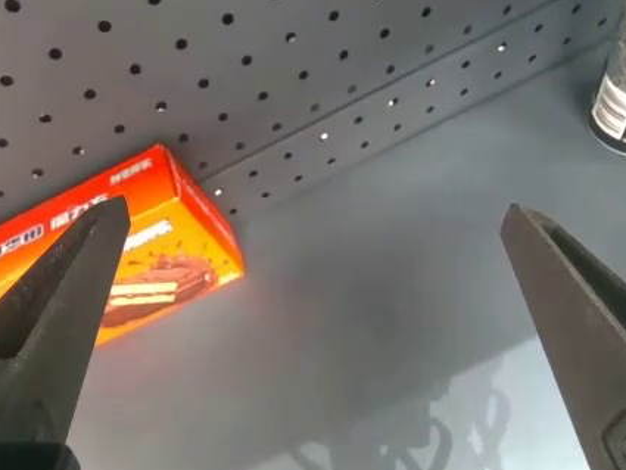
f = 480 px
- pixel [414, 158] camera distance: 34 cm
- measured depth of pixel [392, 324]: 28 cm
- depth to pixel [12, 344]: 8 cm
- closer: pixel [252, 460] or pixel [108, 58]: pixel [108, 58]
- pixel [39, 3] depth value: 19 cm
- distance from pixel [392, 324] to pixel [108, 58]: 20 cm
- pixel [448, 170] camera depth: 33 cm
